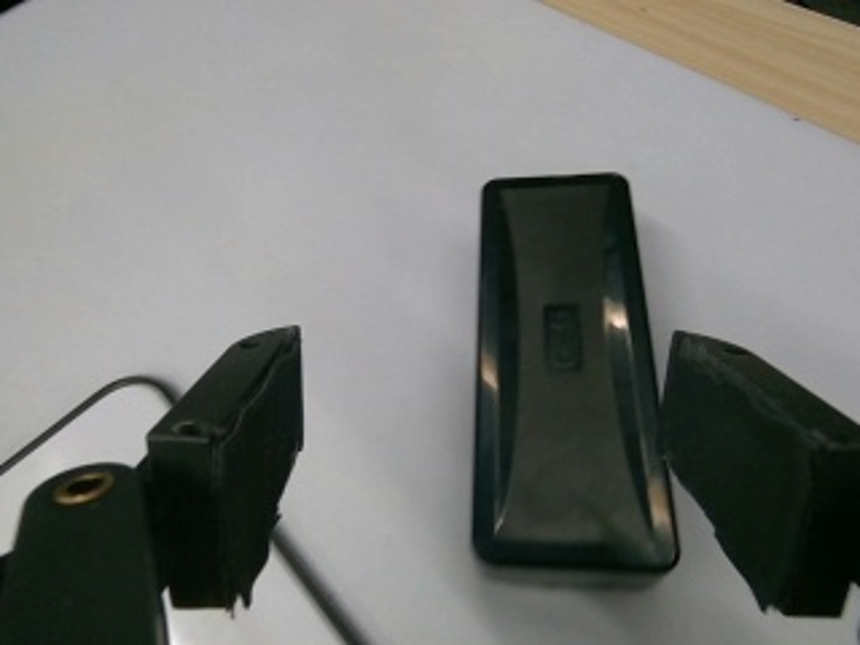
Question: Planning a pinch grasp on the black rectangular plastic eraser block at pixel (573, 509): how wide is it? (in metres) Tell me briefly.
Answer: Around 0.048 m across.

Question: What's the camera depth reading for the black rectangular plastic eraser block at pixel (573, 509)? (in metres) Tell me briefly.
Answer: 0.146 m from the camera.

